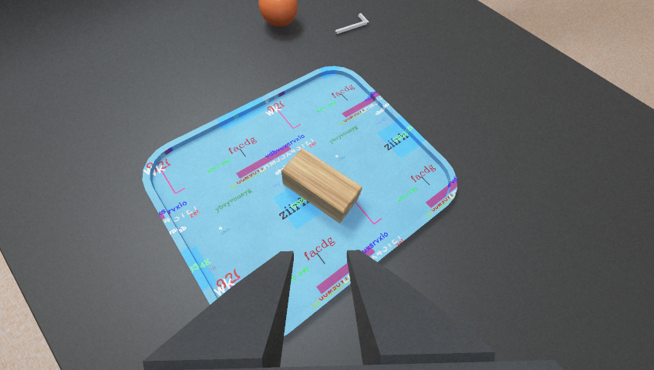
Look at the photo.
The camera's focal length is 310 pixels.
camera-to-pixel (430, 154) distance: 15.0 inches
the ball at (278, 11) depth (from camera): 17.1 inches
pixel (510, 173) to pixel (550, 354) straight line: 7.9 inches
